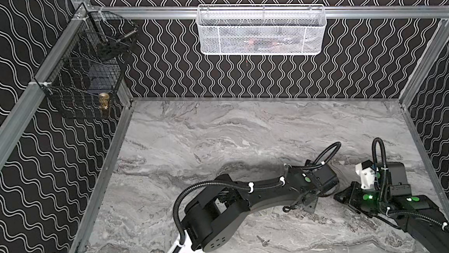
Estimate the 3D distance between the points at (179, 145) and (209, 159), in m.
0.13
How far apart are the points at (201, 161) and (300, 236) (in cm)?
41.9
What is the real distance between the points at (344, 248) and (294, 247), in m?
0.15
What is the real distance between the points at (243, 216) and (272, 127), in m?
0.65
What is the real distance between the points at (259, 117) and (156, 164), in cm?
42.7
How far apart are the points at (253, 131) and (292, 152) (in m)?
0.17
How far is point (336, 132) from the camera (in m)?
1.11
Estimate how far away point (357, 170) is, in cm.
81.9
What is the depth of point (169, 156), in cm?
105.4
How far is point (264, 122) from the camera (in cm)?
115.0
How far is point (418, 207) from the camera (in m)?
0.59
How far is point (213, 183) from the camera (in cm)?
56.3
